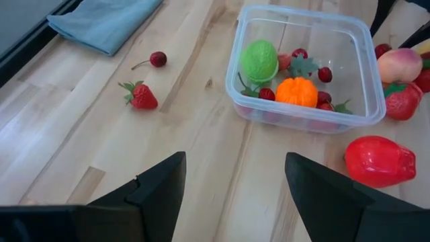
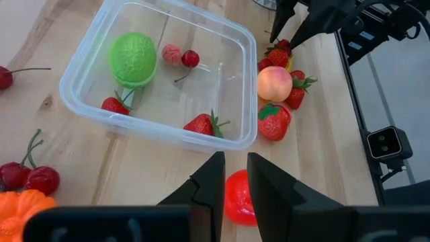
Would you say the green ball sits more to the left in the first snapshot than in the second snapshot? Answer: no
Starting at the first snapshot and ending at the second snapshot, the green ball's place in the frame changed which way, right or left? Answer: left
